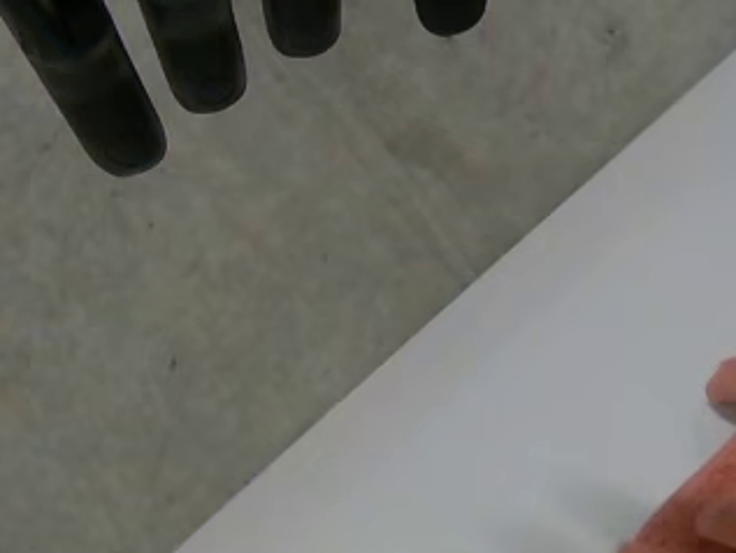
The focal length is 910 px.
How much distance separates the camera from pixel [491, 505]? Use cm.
Somewhere near 36.8 cm.
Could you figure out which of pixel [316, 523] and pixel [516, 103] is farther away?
Pixel [516, 103], by depth.
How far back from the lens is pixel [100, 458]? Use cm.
The camera is 64.8 cm from pixel [100, 458].
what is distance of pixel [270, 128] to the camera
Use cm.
67.0 cm or so.
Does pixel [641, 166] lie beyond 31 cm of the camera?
Yes.
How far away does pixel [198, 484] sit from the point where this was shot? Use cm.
Its depth is about 66.2 cm.
